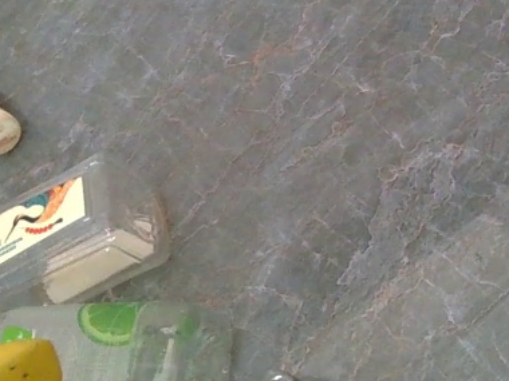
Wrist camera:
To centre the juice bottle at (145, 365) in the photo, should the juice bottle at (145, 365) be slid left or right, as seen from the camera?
Right.
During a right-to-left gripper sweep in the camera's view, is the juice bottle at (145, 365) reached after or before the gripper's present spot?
After.
